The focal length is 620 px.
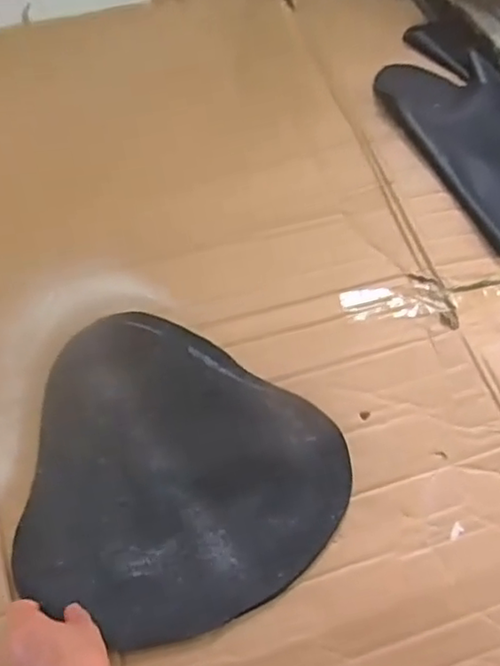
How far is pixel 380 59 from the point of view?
975 millimetres

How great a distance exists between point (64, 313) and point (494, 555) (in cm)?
54.9

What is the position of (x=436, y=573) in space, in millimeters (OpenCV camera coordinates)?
(187, 244, 590)

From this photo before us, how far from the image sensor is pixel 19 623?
498mm

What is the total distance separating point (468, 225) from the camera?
0.830 metres

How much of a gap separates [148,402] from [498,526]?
396 millimetres

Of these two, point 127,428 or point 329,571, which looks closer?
point 329,571

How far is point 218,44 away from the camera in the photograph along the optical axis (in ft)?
3.038

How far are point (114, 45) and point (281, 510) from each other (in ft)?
2.209

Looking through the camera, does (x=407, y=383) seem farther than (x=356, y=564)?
Yes

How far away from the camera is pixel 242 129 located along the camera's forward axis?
87.3 cm

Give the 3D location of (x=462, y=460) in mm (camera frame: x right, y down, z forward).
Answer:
(232, 144, 661)

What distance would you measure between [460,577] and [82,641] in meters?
0.367

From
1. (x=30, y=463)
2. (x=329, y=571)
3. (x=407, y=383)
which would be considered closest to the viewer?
(x=329, y=571)

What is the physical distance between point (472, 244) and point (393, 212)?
10.8 centimetres

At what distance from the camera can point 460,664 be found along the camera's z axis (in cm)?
54.7

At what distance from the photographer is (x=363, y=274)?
0.804 metres

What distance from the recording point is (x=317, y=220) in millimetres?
834

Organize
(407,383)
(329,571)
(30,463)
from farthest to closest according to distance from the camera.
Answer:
(407,383) > (30,463) > (329,571)

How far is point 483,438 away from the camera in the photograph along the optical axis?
675 mm

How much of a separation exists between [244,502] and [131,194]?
0.430 metres

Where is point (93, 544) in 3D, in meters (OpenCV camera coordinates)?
(-0.154, 0.213, 0.591)
